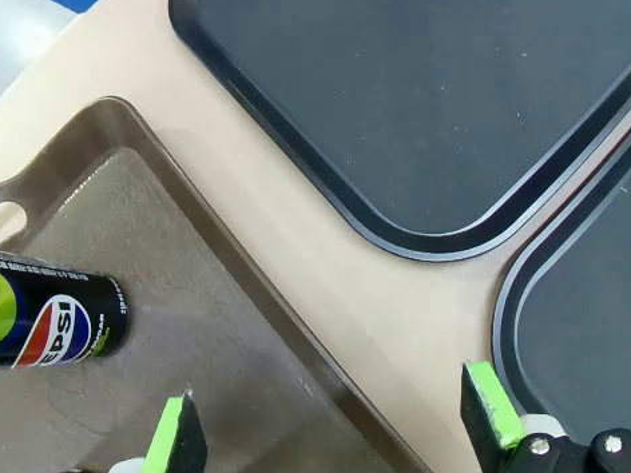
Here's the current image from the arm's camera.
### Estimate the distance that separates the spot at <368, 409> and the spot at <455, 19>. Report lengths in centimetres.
About 22.1 cm.

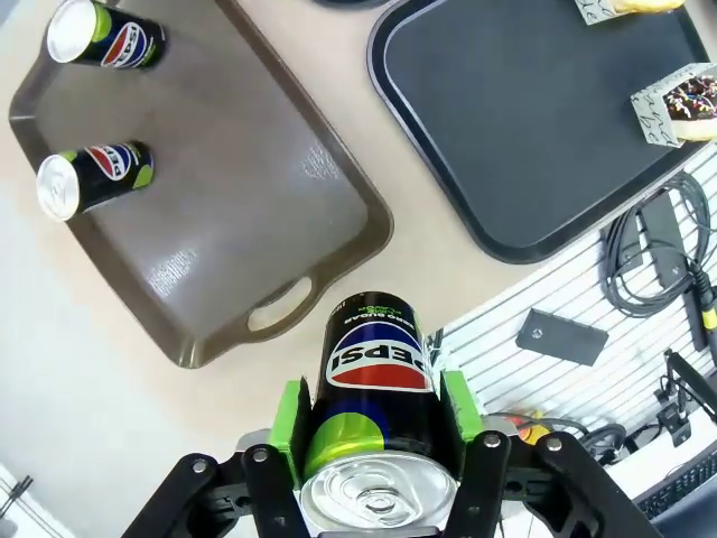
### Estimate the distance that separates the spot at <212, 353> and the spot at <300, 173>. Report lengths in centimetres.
About 21.6 cm.

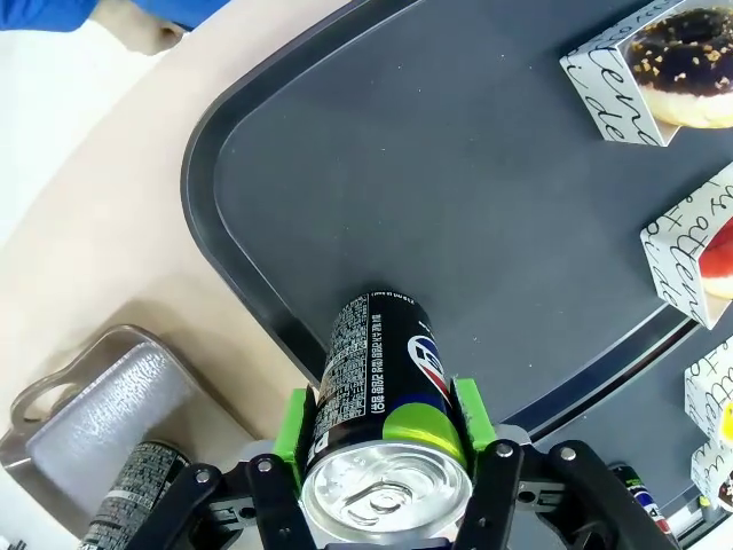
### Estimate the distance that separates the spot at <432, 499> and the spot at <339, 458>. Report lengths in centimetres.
About 3.3 cm.

